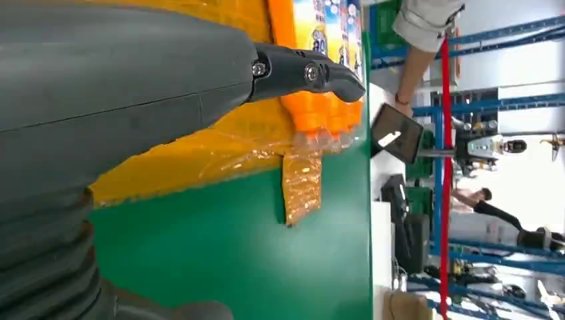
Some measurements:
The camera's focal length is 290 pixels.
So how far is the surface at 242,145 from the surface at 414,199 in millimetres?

2045 mm

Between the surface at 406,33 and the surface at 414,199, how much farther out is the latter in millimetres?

1238 mm

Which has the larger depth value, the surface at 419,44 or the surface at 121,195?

the surface at 419,44

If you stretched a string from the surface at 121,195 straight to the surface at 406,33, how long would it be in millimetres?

935 mm

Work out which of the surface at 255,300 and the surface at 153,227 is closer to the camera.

the surface at 153,227

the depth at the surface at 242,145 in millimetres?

382 mm

